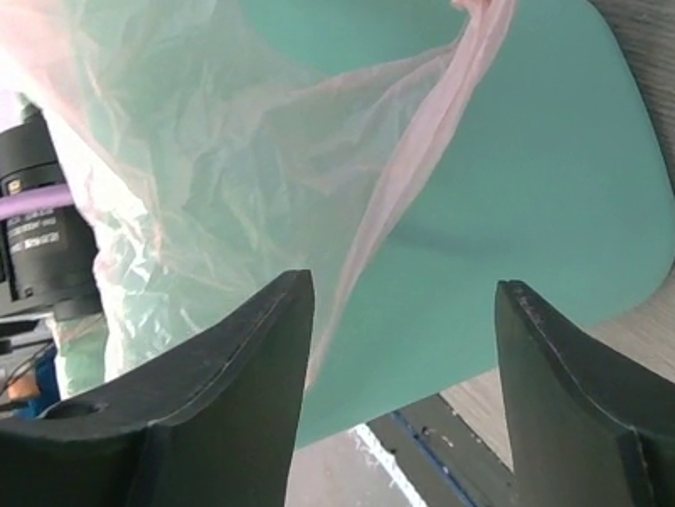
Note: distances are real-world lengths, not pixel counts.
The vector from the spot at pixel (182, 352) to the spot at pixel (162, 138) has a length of 99 mm.
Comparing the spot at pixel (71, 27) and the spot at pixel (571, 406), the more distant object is the spot at pixel (71, 27).
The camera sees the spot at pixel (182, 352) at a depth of 102 mm.
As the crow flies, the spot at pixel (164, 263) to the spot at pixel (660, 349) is 262 mm.
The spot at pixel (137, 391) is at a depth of 86 mm.
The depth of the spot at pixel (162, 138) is 186 mm.
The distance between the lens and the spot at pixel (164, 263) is 188 mm.
